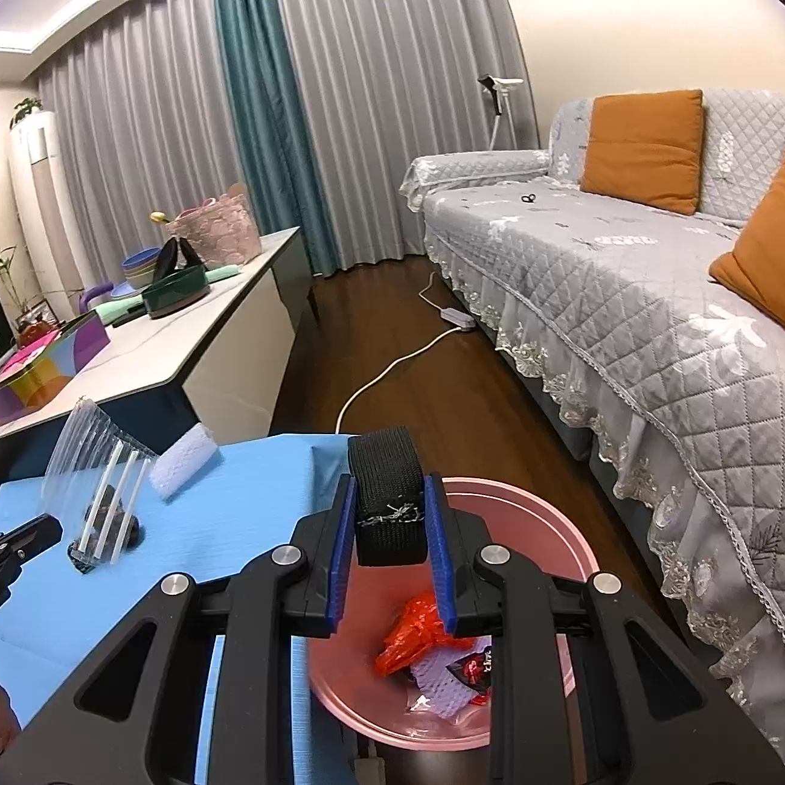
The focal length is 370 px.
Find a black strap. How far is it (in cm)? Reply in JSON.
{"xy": [390, 502], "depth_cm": 11.5}
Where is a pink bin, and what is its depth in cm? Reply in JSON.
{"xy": [571, 544], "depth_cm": 26.7}
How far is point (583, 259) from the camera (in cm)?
43.6
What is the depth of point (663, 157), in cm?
64.4
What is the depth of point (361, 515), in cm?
11.3
